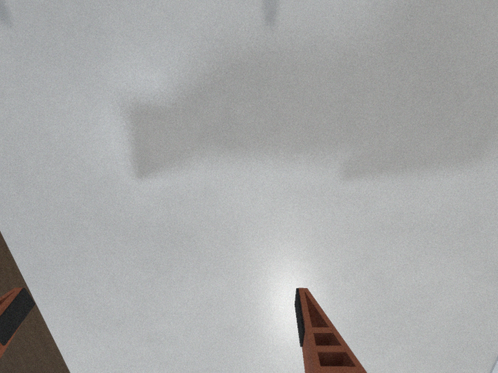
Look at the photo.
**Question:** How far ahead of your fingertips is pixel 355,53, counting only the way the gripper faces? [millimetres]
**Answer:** 62

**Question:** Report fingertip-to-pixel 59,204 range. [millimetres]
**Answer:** 97

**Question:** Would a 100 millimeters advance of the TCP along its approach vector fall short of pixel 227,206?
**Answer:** No

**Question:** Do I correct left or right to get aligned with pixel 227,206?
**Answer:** right

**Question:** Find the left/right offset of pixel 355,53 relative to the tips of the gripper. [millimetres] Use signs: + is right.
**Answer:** 72

